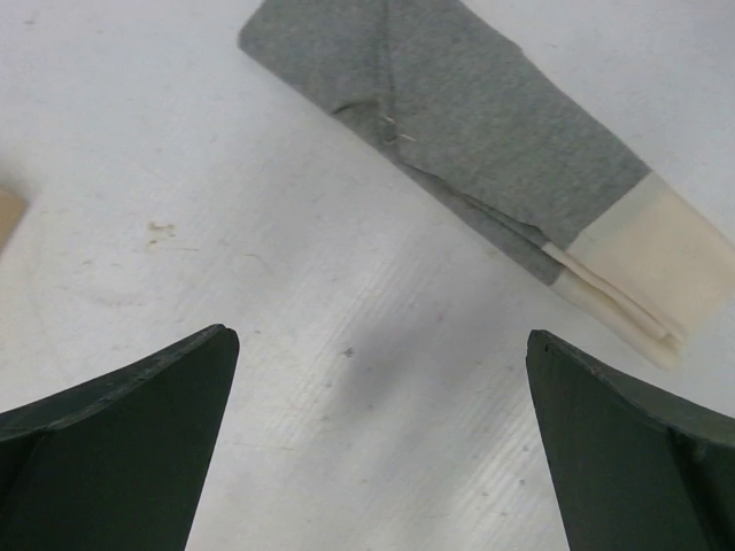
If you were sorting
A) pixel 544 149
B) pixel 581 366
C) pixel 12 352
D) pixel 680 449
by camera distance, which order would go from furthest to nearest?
pixel 12 352
pixel 544 149
pixel 581 366
pixel 680 449

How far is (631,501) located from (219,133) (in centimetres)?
27.2

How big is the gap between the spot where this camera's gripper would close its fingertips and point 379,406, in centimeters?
12.9

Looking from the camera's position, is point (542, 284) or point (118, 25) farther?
point (118, 25)

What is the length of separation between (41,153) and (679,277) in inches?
14.36

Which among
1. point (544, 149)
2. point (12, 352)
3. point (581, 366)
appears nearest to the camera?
point (581, 366)

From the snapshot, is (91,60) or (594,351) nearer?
(594,351)

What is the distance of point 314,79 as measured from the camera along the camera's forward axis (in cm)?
27.8

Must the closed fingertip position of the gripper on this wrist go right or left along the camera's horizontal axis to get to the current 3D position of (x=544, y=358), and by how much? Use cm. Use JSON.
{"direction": "right", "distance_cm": 4.3}

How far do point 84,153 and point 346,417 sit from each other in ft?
0.702

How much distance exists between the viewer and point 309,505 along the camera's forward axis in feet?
0.879

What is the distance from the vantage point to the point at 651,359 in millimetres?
252

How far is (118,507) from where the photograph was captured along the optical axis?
0.091 meters

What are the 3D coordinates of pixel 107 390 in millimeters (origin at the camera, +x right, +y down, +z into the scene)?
(-49, 22, 95)

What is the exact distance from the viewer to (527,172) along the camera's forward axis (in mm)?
257

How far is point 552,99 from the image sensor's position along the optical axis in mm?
253

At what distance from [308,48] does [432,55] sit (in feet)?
0.230

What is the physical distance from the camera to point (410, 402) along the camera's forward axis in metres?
0.266

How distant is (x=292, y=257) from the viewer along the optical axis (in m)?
0.278

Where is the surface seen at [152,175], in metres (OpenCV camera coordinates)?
(-0.123, -0.057, 0.291)

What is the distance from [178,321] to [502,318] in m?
0.179

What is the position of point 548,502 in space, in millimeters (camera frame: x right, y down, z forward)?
(95, 119, 253)

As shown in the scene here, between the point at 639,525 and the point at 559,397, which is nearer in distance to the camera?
the point at 639,525

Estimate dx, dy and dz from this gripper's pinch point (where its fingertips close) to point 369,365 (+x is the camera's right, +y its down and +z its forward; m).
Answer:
(-0.002, 0.030, 0.120)

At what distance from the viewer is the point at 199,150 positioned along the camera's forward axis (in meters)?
0.289

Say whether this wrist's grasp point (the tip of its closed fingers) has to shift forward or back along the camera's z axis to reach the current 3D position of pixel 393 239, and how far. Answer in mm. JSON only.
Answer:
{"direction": "forward", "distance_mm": 123}

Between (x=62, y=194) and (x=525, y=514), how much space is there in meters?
0.314
